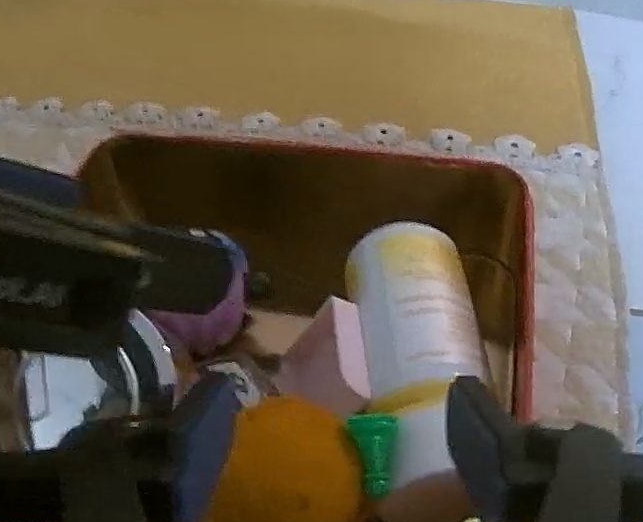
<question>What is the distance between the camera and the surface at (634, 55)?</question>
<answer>approx. 17.4 inches</answer>
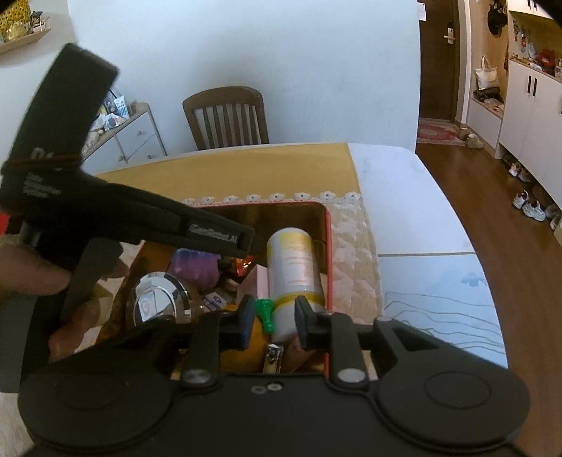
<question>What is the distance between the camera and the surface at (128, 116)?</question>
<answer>approx. 37.6 inches</answer>
